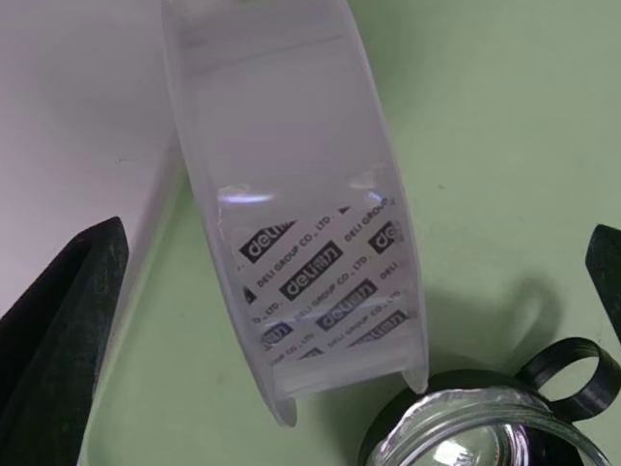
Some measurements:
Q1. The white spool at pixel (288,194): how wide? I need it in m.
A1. About 0.036 metres.

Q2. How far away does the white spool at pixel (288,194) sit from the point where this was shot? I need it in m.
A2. The camera is 0.111 metres from the white spool at pixel (288,194).

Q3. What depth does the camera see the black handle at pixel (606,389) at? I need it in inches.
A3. The camera is 7.3 inches from the black handle at pixel (606,389).

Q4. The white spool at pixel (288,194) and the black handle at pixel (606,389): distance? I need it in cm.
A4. Roughly 13.0 centimetres.

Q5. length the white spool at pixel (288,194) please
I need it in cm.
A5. close to 8.2 centimetres

